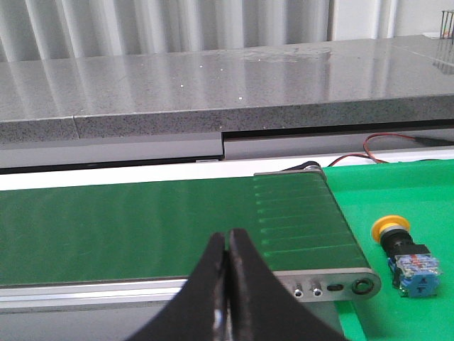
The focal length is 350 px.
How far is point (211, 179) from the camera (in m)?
0.391
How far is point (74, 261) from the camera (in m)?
0.289
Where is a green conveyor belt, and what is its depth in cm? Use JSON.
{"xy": [164, 221], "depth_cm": 32.9}
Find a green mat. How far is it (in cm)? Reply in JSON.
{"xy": [411, 192], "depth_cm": 46.1}
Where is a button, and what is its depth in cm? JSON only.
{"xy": [402, 254], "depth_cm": 32.4}
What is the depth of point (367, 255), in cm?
37.2
